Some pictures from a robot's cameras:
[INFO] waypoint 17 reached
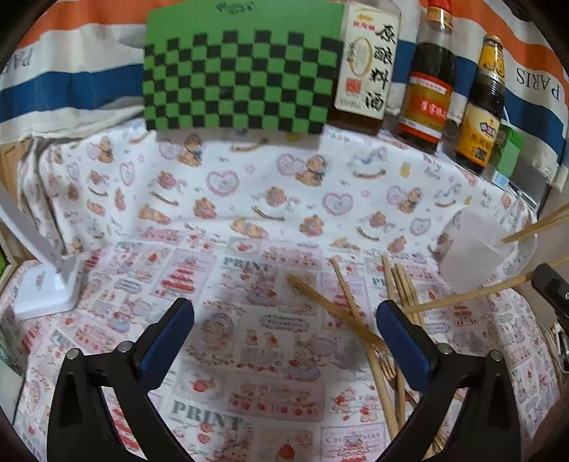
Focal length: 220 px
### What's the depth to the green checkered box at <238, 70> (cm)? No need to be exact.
About 14 centimeters

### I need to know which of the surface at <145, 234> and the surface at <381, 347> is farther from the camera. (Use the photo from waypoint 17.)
The surface at <145, 234>

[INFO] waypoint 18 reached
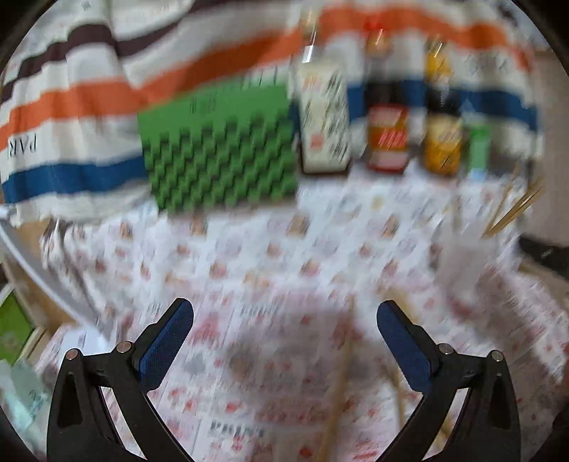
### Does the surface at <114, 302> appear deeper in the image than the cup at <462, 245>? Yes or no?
Yes

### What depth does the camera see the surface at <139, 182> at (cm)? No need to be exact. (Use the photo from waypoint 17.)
About 22 centimeters

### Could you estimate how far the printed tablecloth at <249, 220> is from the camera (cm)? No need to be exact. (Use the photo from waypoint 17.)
About 26 centimeters

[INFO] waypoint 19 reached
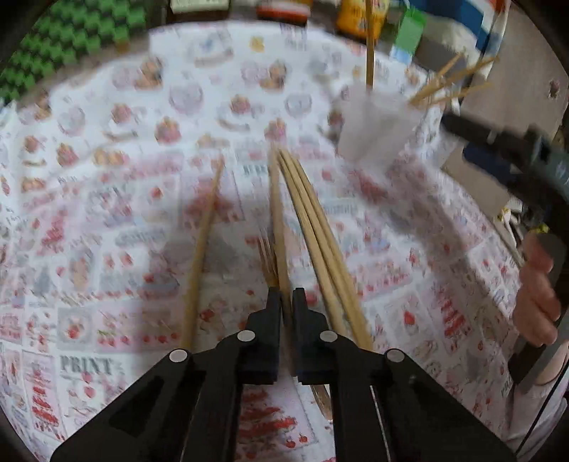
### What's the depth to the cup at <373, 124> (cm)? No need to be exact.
About 20 centimeters

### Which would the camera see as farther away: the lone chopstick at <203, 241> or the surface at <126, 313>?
The lone chopstick at <203, 241>

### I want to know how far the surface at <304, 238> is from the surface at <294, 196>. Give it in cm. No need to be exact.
About 5 centimeters

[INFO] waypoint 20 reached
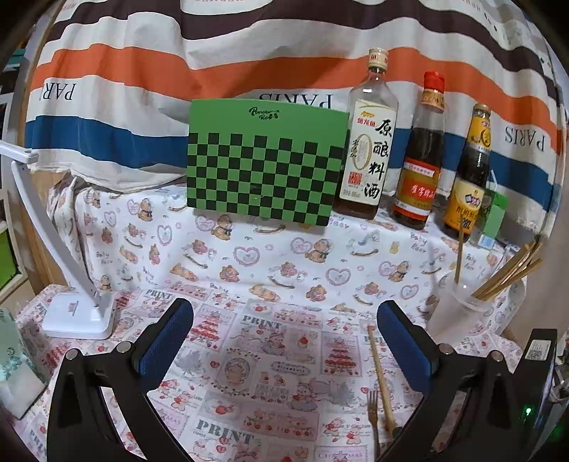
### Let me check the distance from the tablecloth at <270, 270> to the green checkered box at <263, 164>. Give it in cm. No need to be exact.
About 15 centimeters

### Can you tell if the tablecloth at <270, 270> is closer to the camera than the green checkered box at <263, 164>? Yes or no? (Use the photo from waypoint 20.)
No

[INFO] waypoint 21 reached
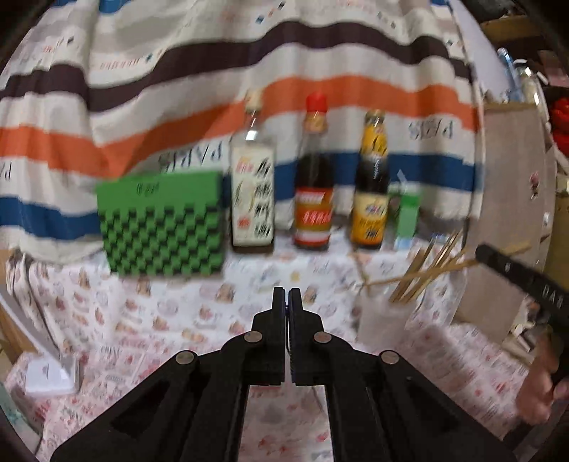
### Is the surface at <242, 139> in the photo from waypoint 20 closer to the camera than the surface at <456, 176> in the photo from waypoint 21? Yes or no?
Yes

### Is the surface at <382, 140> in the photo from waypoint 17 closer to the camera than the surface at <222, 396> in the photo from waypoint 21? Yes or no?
No

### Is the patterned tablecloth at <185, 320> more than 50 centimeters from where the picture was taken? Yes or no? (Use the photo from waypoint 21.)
No

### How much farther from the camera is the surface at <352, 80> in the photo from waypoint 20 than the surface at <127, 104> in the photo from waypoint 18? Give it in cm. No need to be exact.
7 centimeters

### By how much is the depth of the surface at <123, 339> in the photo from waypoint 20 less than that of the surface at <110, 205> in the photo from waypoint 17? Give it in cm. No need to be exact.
4 centimeters

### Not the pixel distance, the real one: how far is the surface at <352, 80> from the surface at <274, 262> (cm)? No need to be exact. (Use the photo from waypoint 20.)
About 32 centimeters

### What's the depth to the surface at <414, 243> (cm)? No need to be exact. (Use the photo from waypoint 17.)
About 28 centimeters

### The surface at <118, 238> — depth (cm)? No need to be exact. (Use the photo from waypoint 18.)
About 28 centimeters

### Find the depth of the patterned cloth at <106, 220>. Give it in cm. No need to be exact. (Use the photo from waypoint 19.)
About 15 centimeters

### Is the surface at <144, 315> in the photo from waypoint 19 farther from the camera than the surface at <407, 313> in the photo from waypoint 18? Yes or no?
No

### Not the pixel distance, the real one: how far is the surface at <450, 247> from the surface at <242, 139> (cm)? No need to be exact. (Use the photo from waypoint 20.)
About 33 centimeters

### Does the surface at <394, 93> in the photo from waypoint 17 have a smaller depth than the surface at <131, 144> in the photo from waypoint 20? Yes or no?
Yes

